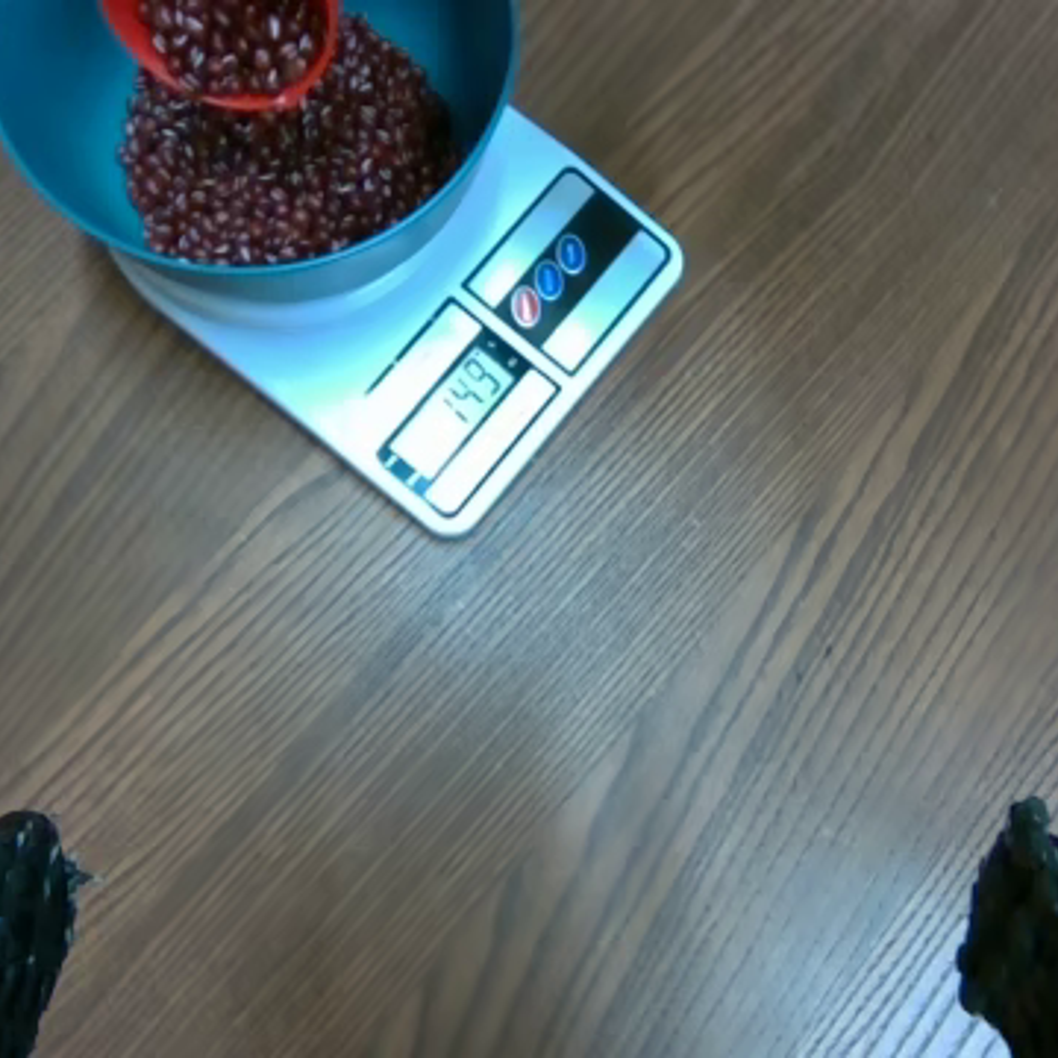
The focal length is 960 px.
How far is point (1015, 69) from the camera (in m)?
0.424
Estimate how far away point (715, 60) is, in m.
0.418
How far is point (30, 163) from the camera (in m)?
0.287
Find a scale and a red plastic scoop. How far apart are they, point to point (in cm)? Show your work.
Scale: at (430, 368), depth ~ 36.4 cm
Red plastic scoop: at (189, 42), depth ~ 26.8 cm
Gap in the image plane ~ 9.6 cm
Depth gap = 36.4 - 26.8 = 9.6 cm
Total distance = sqrt(gap in the image plane**2 + depth gap**2) = sqrt(9.6**2 + 9.6**2) = 13.6 cm
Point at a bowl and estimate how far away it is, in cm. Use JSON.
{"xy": [57, 69], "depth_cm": 32.0}
